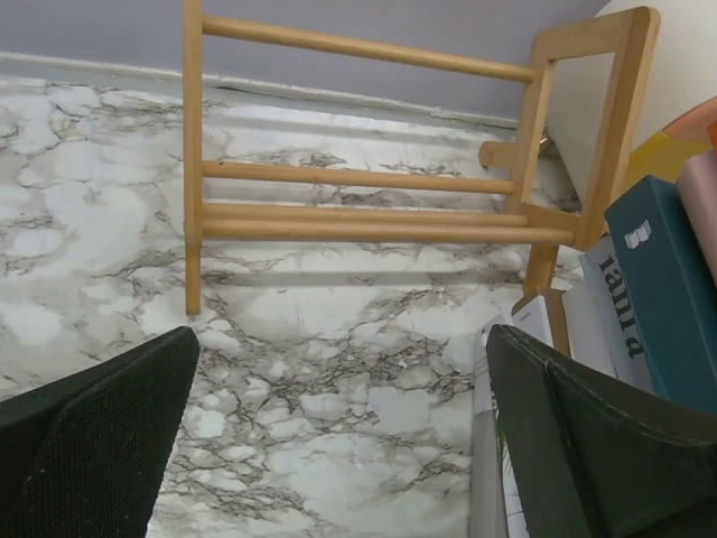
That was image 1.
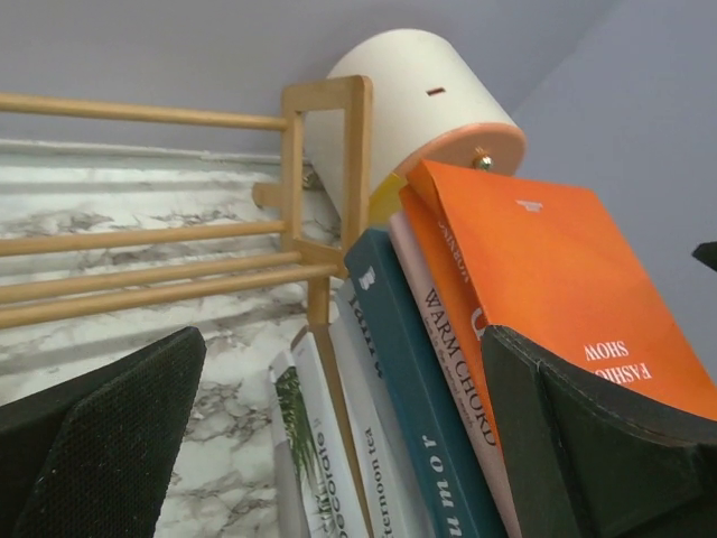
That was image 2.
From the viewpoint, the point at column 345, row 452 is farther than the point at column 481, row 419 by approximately 10.1 cm.
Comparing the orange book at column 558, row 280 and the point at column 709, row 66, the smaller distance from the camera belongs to the orange book at column 558, row 280.
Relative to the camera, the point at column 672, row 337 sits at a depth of 32.1 cm.
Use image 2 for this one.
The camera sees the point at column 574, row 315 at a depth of 29.1 cm.
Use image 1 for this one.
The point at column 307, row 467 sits 37.4 cm from the camera.
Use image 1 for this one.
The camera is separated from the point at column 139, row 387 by 11.1 cm.
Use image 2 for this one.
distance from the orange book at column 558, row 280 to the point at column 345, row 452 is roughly 20.3 cm
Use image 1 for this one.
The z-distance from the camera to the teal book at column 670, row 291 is 25.6 cm.
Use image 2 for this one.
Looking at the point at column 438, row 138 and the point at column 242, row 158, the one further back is the point at column 242, row 158.
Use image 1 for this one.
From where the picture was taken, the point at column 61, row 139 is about 45.2 cm away.
